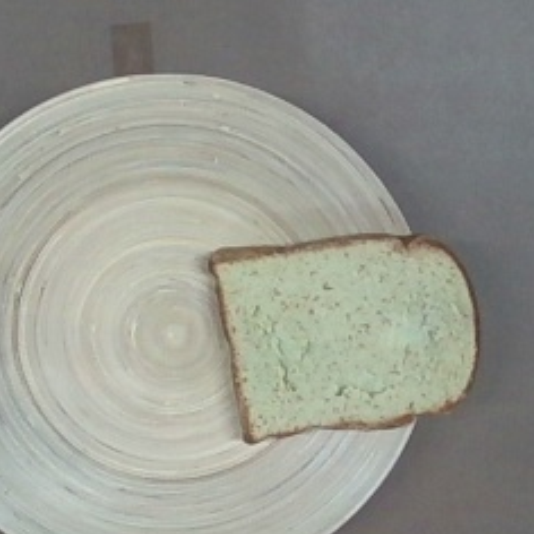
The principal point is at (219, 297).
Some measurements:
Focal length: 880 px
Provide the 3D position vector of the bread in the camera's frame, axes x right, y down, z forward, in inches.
[2.9, 0.8, 19.4]
